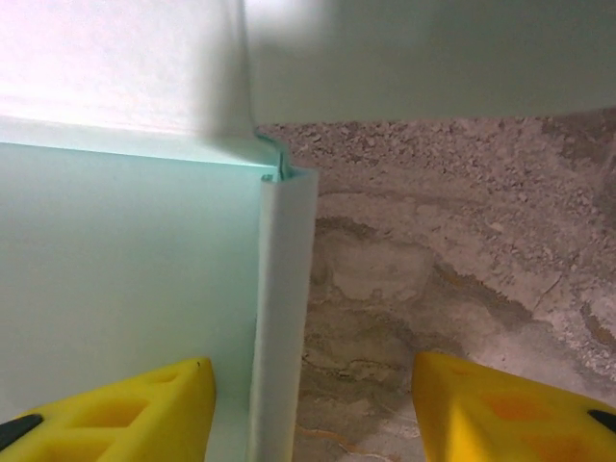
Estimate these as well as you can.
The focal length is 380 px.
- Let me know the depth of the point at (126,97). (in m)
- Roughly 0.080 meters from the viewpoint.
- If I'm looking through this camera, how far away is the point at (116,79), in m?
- The depth is 0.080 meters.
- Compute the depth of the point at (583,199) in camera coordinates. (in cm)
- Depth: 9.2 centimeters.
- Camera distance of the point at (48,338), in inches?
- Estimated at 3.6 inches.
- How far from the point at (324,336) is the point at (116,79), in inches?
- Close to 3.0 inches.
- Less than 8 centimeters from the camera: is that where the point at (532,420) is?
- Yes.
